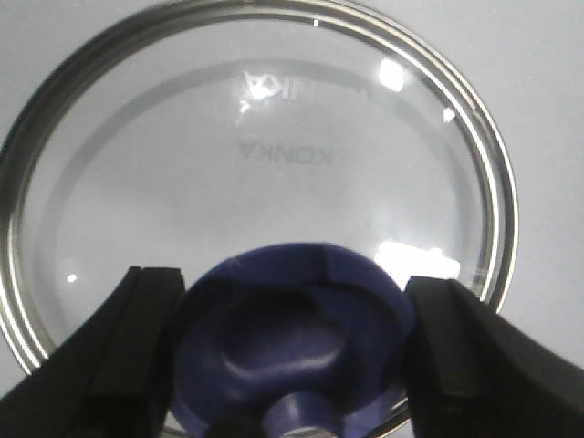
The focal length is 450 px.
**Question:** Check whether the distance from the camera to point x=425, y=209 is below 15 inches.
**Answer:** Yes

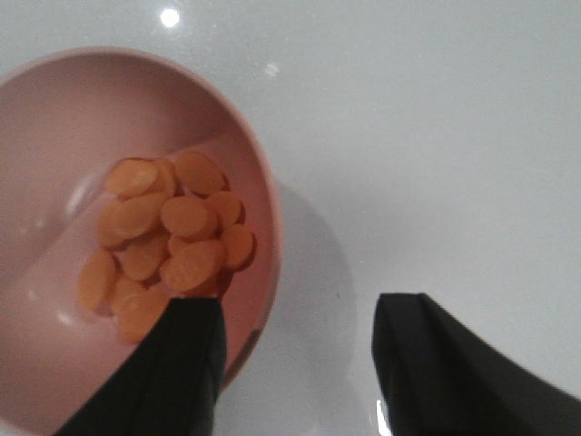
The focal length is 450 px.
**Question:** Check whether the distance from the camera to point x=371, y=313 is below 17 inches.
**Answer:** Yes

